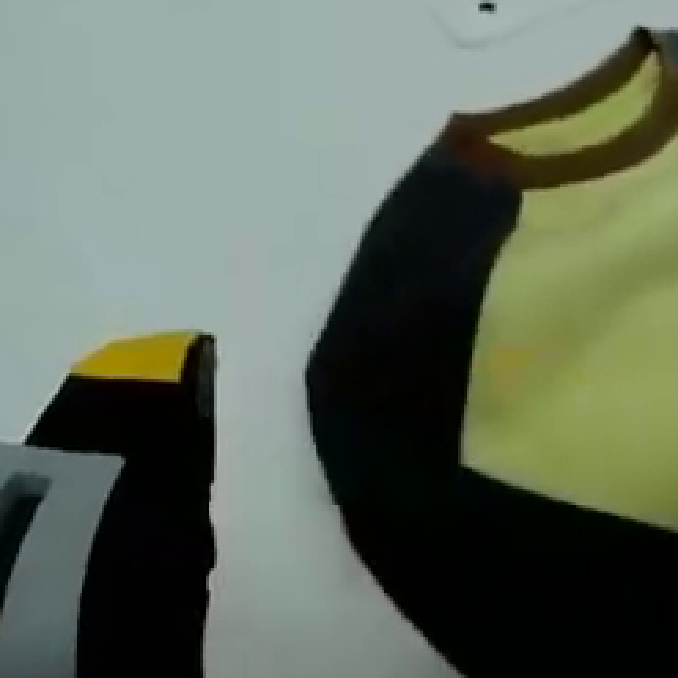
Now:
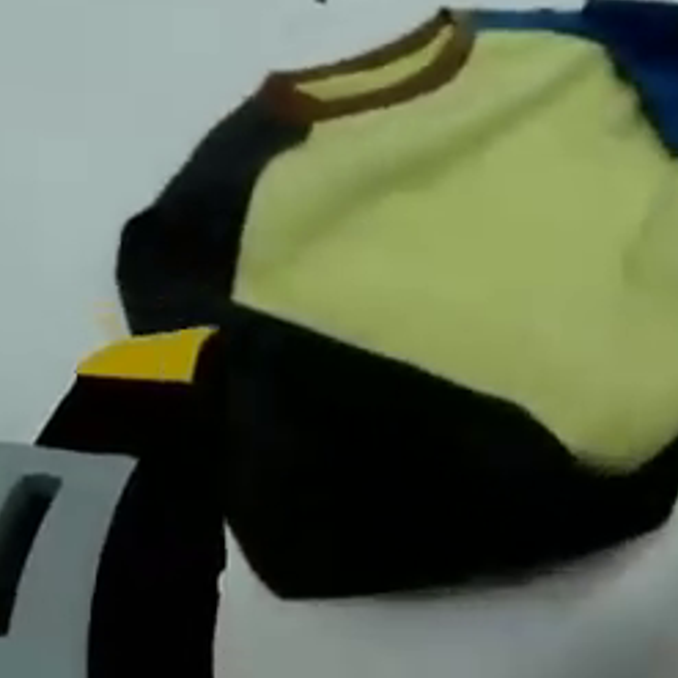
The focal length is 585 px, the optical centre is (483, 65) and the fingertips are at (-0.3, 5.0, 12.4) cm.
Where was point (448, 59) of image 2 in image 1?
[667, 104]
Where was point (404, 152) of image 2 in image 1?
[657, 232]
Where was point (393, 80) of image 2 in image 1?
[611, 133]
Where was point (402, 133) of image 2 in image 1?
[653, 206]
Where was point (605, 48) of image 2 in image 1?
out of view
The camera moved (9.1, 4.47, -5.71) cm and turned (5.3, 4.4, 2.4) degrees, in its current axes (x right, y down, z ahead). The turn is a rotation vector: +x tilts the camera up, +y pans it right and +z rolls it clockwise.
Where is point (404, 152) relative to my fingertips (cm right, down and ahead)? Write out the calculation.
Same point in image 1: (657, 232)
Lens distortion: large, but it has little effect on this depth
Without the rotation = (657, 232) rotated by (-5.3, -4.4, -2.4) degrees = (622, 282)
Shift in x = 622 - 404 = 218 px
Pixels from centre = 622 - 483 = 139 px
Depth = (focal length * move right - pixels from centre * move ahead) / shift = (585 * 9.1 - 139 * (-5.71)) / 218 = (5323.5 - (-793.69)) / 218 = 6117.19 / 218 = 28.1 cm
Right of the camera = (x - centre x) * depth / focal length = (404 - 483) * 28.1 / 585 = -3.8 cm
Down from the camera = (y - centre y) * depth / focal length = (152 - 65) * 28.1 / 585 = 4.2 cm
Offset = (right, down, depth) - fingertips = (-3.8, 4.2, 28.1) - (-0.3, 5.0, 12.4) = (-3.5, -0.8, 15.7) cm
Between the fingers? no
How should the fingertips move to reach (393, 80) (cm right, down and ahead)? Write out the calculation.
Same point in image 1: (611, 133)
Lens distortion: small
Without the rotation = (611, 133) rotated by (-5.3, -4.4, -2.4) degrees = (570, 183)
Shift in x = 570 - 393 = 177 px
Pixels from centre = 570 - 483 = 87 px
Depth = (focal length * move right - pixels from centre * move ahead) / shift = (585 * 9.1 - 87 * (-5.71)) / 177 = (5323.5 - (-496.77)) / 177 = 5820.27 / 177 = 32.9 cm
Right of the camera = (x - centre x) * depth / focal length = (393 - 483) * 32.9 / 585 = -5.1 cm
Down from the camera = (y - centre y) * depth / focal length = (80 - 65) * 32.9 / 585 = 0.8 cm
Offset = (right, down, depth) - fingertips = (-5.1, 0.8, 32.9) - (-0.3, 5.0, 12.4) = (-4.8, -4.2, 20.5) cm
Between the fingers? no
